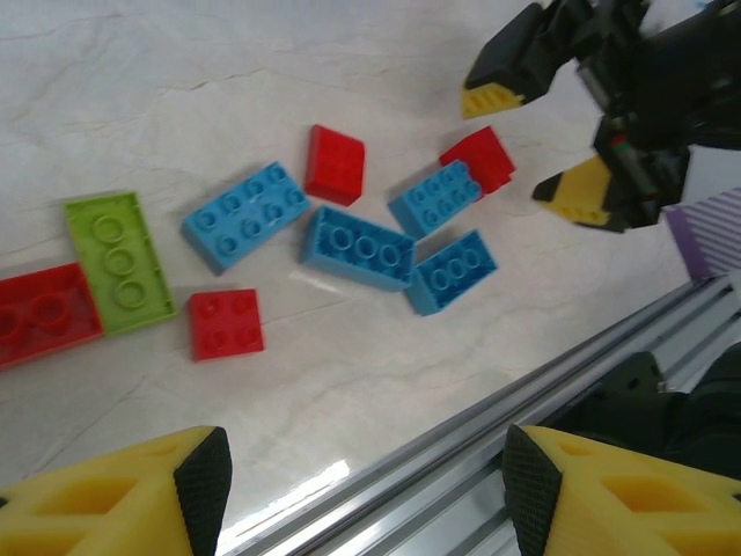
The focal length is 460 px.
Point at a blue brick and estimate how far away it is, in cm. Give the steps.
Pixel: (235, 222)
Edges: (195, 251), (293, 180)
Size in pixels = √((293 - 195)² + (251 - 180)²) = 121 px
Actual size ≈ 6.5 cm
Depth = focal length · actual size / size in pixels = 460 · 6.5 / 121 = 24.7 cm
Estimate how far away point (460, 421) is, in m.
0.290
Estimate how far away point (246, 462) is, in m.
0.223
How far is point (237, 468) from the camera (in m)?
0.220
